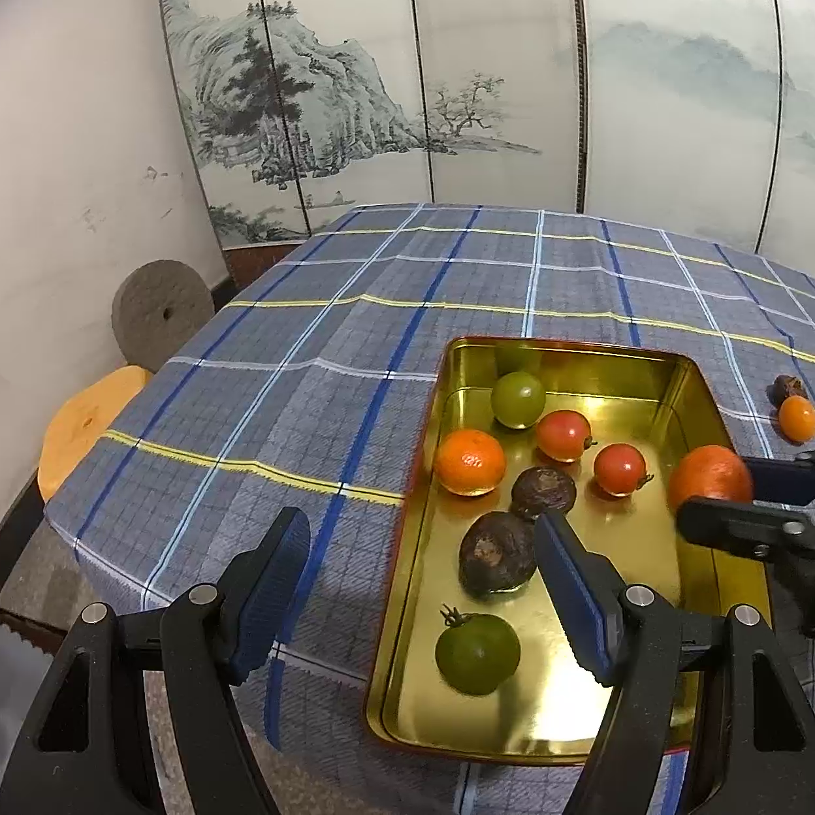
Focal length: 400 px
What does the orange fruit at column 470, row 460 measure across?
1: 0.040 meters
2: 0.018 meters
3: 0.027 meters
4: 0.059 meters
1
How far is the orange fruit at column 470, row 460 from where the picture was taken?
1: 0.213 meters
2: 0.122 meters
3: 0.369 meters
1
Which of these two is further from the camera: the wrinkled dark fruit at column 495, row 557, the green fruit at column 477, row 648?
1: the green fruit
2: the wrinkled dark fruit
2
